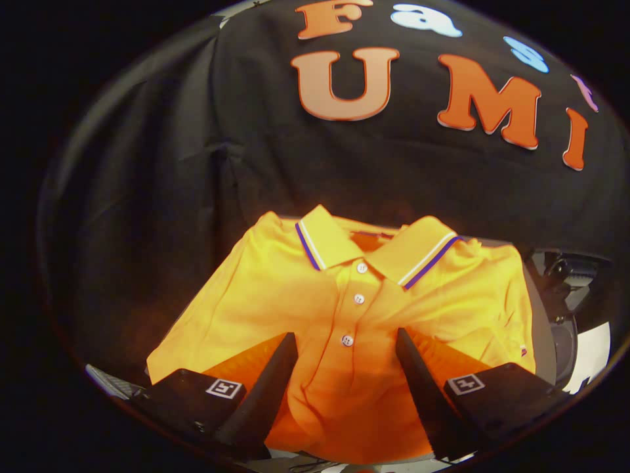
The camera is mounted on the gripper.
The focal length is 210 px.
Q1. Need depth of pixel (461, 155) from the camera. Measure in centimeters.
A1. 54.4

Q2. How far off is pixel (356, 187) from whoever took this picture? Measure in centimeters.
A2. 76.6

Q3. Can you measure pixel (422, 142) to pixel (356, 187)? Measure in centimeters.
A3. 30.6

Q4. Depth to pixel (436, 109), please. Measure in centimeters.
A4. 48.3

Q5. how far away is pixel (224, 237) from the camera in this shot
Measure in centimeters.
A5. 90.2

